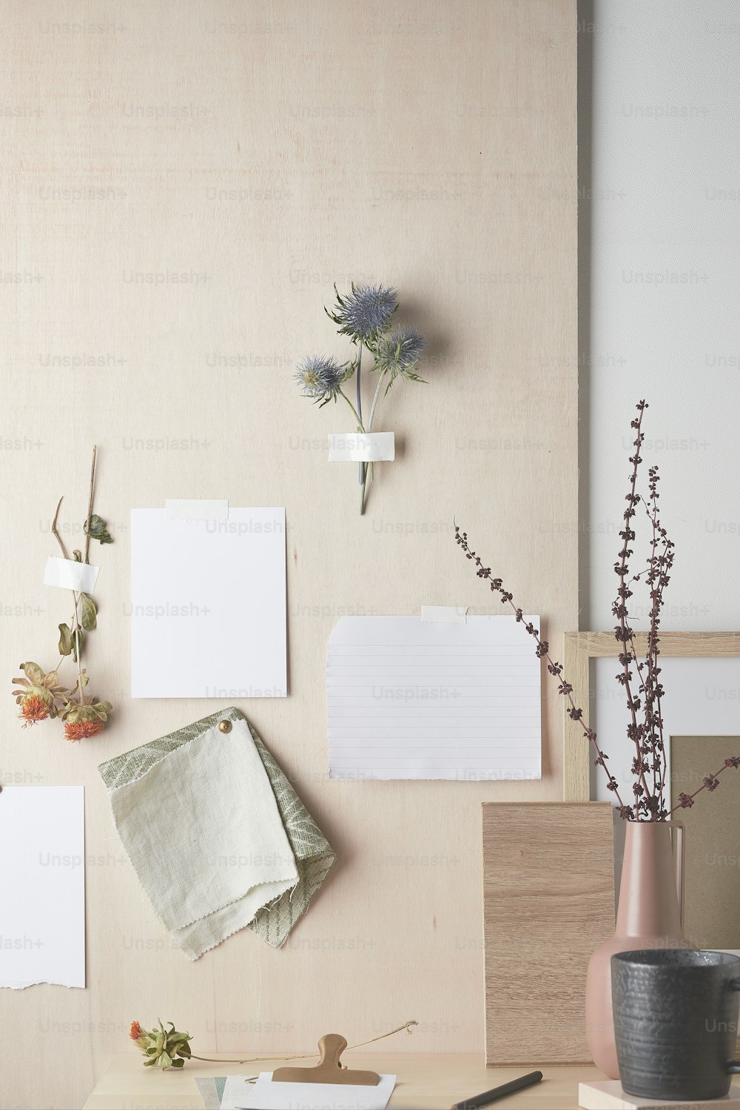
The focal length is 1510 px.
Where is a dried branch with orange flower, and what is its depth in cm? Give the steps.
Position in the image: (71, 641)
Edges: (64, 736), (95, 448)
Size in the image = √((95 - 64)² + (736 - 448)²) = 290 px
Physical size ≈ 27.3 cm
Distance = focal length · physical size / size in the image = 1510 · 27.3 / 290 = 142.1 cm
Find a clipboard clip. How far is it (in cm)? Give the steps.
Position in the image: (328, 1068)
Edges: (273, 1071), (375, 1071)
Size in the image = 375 - 273 = 102 px
Physical size ≈ 8.8 cm
Distance = focal length · physical size / size in the image = 1510 · 8.8 / 102 = 130.3 cm
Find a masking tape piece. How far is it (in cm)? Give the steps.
Position in the image: (362, 448)
Edges: (328, 448), (395, 446)
Size in the image = √((395 - 328)² + (448 - 446)²) = 67 px
Physical size ≈ 6.3 cm
Distance = focal length · physical size / size in the image = 1510 · 6.3 / 67 = 142.0 cm
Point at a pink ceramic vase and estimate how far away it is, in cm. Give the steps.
Position in the image: (635, 923)
Edges: (595, 1063), (668, 821)
Size in the image = √((668 - 595)² + (1063 - 821)²) = 253 px
Physical size ≈ 21.1 cm
Distance = focal length · physical size / size in the image = 1510 · 21.1 / 253 = 125.9 cm
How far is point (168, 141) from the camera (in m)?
1.446
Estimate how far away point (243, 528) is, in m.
1.434
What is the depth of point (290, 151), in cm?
144.4
